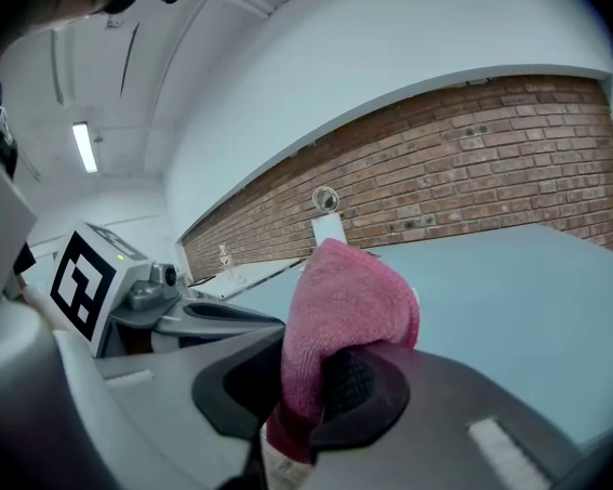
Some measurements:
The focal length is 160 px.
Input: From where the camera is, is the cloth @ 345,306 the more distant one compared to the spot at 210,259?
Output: No.
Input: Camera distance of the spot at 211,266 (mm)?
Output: Around 2199 mm.
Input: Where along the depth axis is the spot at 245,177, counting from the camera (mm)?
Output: Around 1120 mm.
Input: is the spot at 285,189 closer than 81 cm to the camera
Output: No.
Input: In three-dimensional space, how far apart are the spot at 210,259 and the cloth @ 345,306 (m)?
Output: Around 2.525 m.
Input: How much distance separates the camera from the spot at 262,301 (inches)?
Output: Around 19.8 in.
